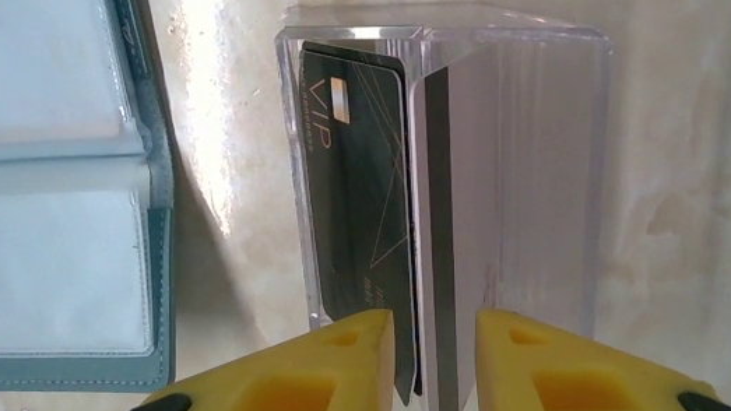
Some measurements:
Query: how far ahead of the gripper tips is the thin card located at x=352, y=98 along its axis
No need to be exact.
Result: About 5 centimeters.
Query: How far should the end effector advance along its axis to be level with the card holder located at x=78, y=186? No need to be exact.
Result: 8 centimeters along the approach axis.
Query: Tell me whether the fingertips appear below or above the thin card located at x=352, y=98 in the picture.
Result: In the picture, the fingertips are below the thin card located at x=352, y=98.
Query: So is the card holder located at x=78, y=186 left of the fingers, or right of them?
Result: For the card holder located at x=78, y=186, it's left.
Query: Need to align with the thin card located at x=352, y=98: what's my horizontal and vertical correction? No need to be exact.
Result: 2 centimeters to the left and 2 centimeters up should do it.
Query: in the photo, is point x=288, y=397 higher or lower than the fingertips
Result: In the photo, point x=288, y=397 appears lower than the fingertips.
